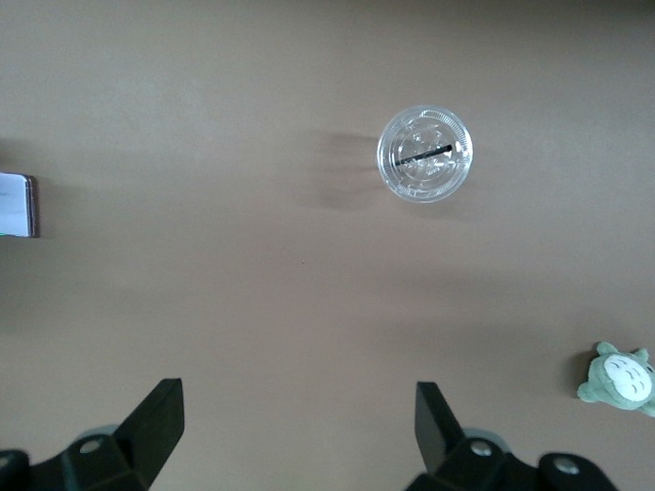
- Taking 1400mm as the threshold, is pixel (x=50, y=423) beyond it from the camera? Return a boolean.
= False
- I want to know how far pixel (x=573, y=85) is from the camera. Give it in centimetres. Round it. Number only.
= 53
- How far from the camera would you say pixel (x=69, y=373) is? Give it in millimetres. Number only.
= 593
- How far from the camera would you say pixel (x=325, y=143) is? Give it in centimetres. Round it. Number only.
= 54
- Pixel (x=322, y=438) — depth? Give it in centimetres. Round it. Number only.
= 61
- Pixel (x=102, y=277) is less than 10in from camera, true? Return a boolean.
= False
